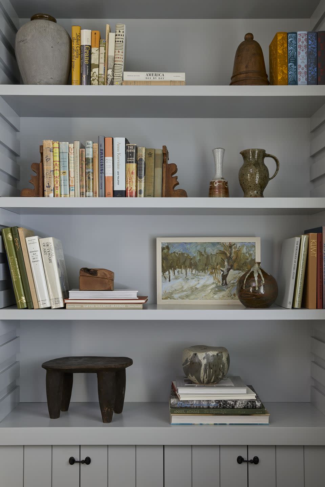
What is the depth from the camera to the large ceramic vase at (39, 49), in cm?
158.4
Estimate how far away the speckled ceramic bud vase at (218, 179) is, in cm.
163.7
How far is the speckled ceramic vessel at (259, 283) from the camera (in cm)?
157.6
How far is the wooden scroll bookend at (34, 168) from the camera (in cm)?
159.7
